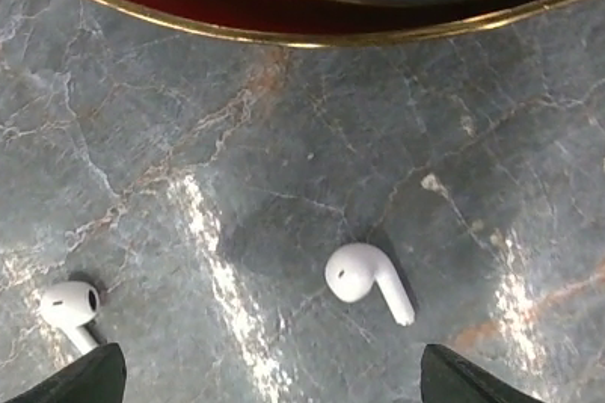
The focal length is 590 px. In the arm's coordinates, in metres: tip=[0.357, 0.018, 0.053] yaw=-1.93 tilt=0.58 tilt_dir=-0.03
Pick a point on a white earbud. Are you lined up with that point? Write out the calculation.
White earbud: pixel (358, 267)
Where the gripper would land: (299, 303)
Offset right in the picture ≈ 0.018 m
Offset up in the picture ≈ 0.017 m
Picture right, in the arm's axes = (cos(yaw), sin(yaw)) = (cos(-1.93), sin(-1.93)) = (-0.352, -0.936)
Picture up, in the arm's axes = (-sin(yaw), cos(yaw)) = (0.936, -0.352)
Move = offset right × picture right + offset up × picture up = 0.018 × (-0.352, -0.936) + 0.017 × (0.936, -0.352) = (0.010, -0.023) m
Target = tip + move = (0.357, 0.018) + (0.010, -0.023) = (0.367, -0.005) m
Distance to move = √(0.010² + (-0.023)²) = 0.025 m
Lined up (within 0.02 m)? 0.025 ≥ 0.02, so no
